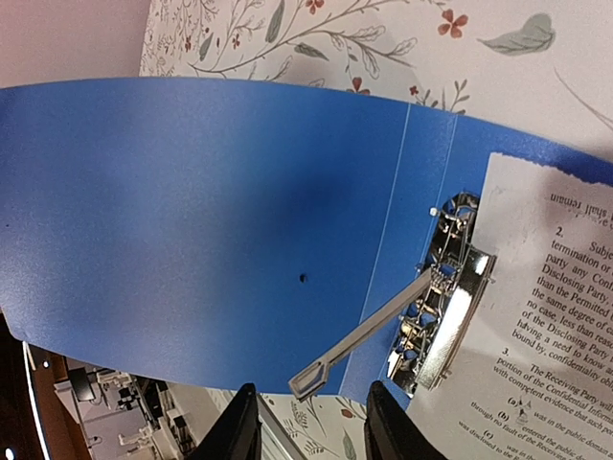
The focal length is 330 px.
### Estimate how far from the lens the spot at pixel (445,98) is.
10.8 cm

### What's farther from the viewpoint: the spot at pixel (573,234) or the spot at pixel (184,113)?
The spot at pixel (184,113)

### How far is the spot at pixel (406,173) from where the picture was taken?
12.1 cm

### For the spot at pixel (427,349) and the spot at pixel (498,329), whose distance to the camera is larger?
The spot at pixel (427,349)

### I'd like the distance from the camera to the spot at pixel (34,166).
10.9 cm

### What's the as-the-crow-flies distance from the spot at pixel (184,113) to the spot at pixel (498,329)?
13.9 cm

